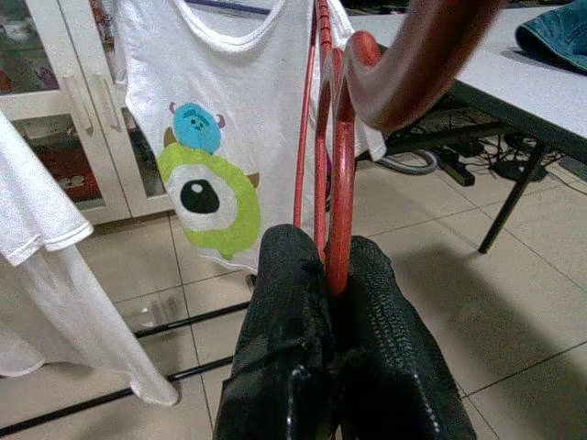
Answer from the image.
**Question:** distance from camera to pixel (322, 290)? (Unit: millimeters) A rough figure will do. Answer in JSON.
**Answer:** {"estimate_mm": 68}

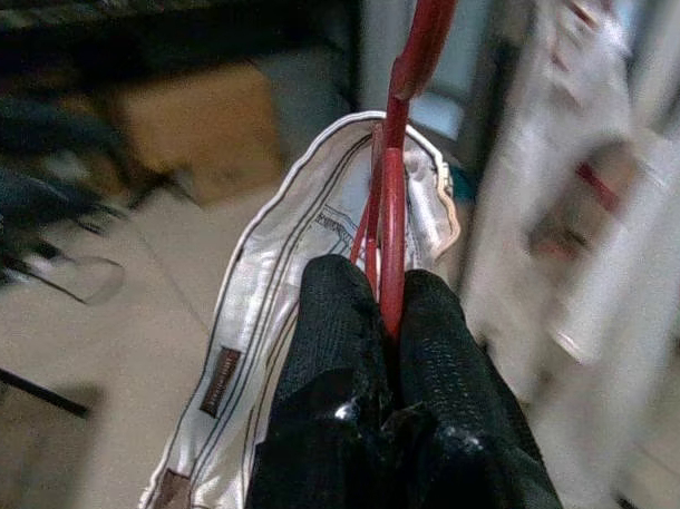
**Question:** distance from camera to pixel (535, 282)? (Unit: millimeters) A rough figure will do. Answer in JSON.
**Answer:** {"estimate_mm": 609}

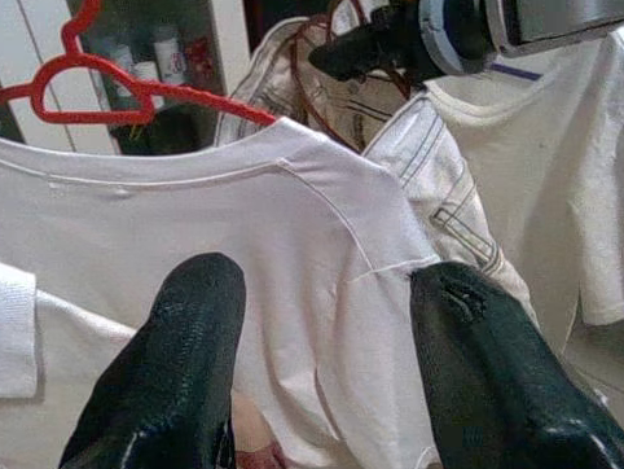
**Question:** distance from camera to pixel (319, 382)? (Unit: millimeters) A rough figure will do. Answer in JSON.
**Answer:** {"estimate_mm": 354}

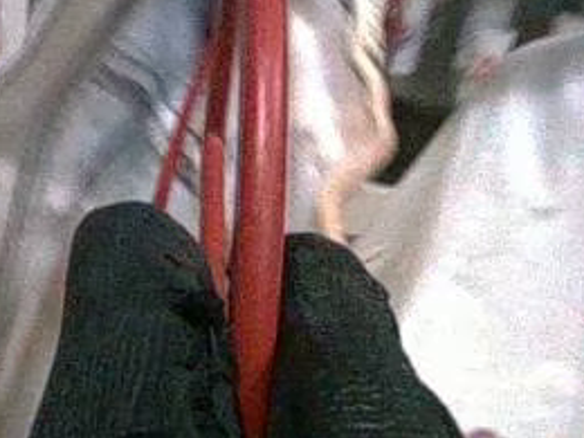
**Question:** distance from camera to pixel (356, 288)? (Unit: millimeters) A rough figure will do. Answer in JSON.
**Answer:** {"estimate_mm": 84}

